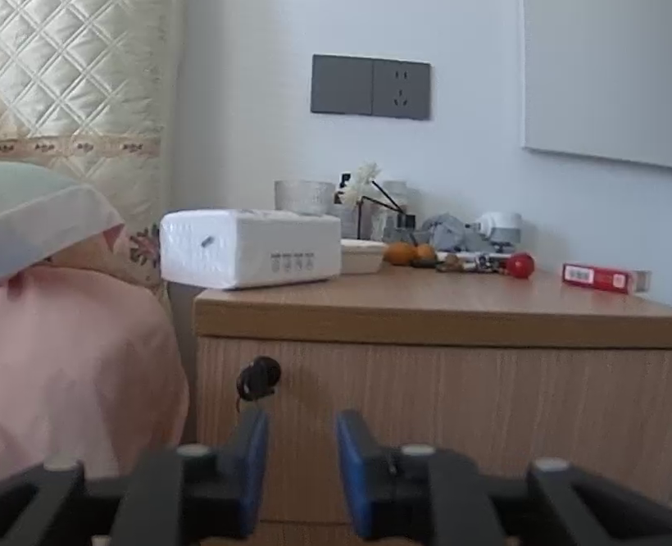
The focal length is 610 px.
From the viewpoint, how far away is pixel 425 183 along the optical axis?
2.809 feet

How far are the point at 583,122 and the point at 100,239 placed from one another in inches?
27.26

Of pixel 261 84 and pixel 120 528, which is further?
pixel 261 84

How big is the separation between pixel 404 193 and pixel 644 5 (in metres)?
0.52

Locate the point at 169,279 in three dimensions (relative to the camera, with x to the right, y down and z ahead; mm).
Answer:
(-134, 5, 477)

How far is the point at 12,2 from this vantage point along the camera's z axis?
65.3 centimetres

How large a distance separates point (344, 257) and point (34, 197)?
0.980 feet

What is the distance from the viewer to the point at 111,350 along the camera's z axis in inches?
18.23

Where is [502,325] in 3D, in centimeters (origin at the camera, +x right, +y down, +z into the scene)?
(11.6, 3.6, 41.0)

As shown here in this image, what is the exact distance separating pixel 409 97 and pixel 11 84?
542 mm

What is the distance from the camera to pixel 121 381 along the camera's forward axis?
0.46 m

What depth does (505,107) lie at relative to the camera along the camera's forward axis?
85.1cm

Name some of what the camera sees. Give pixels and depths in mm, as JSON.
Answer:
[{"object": "wooden nightstand", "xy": [442, 311], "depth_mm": 408}, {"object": "red box", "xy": [606, 276], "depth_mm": 567}, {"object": "red ball", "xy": [520, 264], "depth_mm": 647}, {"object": "lock", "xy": [258, 377], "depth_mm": 389}, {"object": "grey wall socket", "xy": [383, 88], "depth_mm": 836}, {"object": "white tissue box", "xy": [250, 250], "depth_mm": 444}]

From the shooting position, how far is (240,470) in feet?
0.34

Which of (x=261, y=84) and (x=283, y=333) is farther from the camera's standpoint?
(x=261, y=84)

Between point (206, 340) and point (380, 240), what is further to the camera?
point (380, 240)

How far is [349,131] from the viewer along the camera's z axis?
84.0 cm

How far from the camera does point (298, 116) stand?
32.78 inches
